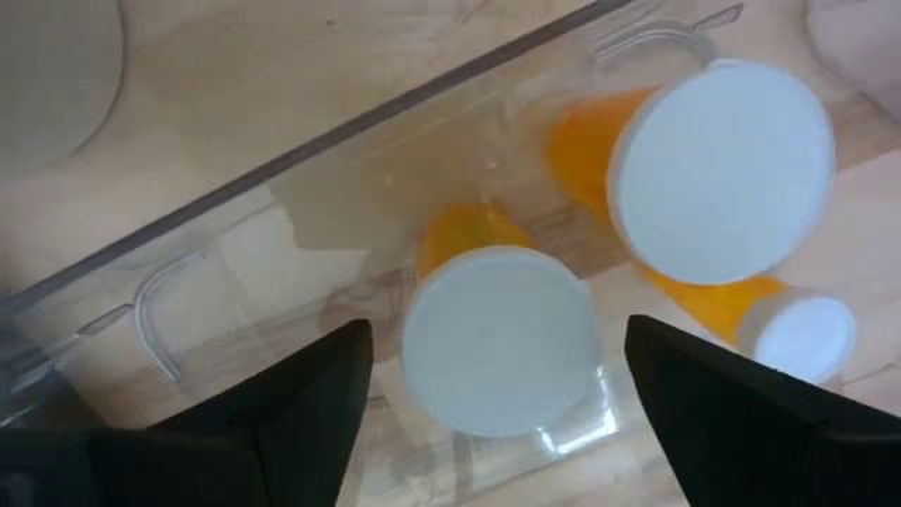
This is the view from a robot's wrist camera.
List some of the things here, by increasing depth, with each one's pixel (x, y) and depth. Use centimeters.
white round object: [720, 175]; 9.0 cm
white round object: [810, 338]; 11.1 cm
white round object: [61, 61]; 13.7 cm
clear plastic bin: [173, 314]; 16.6 cm

